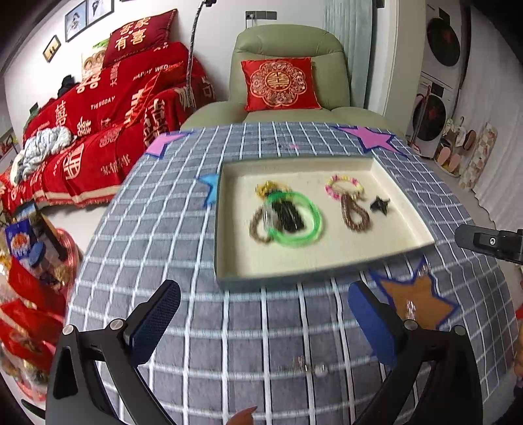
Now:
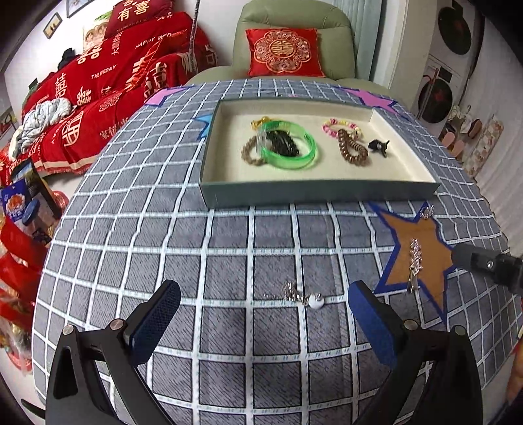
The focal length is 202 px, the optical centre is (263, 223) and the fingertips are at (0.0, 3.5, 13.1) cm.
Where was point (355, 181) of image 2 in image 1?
[357, 262]
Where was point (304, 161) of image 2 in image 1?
[310, 237]
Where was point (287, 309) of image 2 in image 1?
[297, 379]
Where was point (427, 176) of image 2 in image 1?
[426, 233]
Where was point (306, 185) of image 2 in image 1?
[313, 272]
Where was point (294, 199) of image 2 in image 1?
[301, 280]
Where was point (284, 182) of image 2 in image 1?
[294, 274]
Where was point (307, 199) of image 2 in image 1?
[312, 278]
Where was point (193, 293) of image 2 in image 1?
[218, 368]
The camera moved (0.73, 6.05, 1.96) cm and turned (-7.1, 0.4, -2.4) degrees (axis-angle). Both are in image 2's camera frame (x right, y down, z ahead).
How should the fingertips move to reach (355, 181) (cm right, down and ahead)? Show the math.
Same point in image 1: (357, 262)
Lens distortion: too large to triangulate
Depth by eye ≈ 17.5 cm
Right of the camera ≈ 8.7 cm
Down from the camera ≈ -4.0 cm
From the fingertips = (right, down, depth) - fingertips = (8.7, -4.0, 17.5) - (0.0, 3.5, 13.1) = (8.7, -7.5, 4.4) cm
Between the fingers? no
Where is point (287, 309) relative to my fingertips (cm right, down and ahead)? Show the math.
Same point in image 1: (297, 379)
Lens distortion: too large to triangulate
Depth by eye ≈ 14.2 cm
Right of the camera ≈ 1.8 cm
Down from the camera ≈ 6.5 cm
From the fingertips = (right, down, depth) - fingertips = (1.8, 6.5, 14.2) - (0.0, 3.5, 13.1) = (1.8, 3.0, 1.1) cm
Between the fingers? no
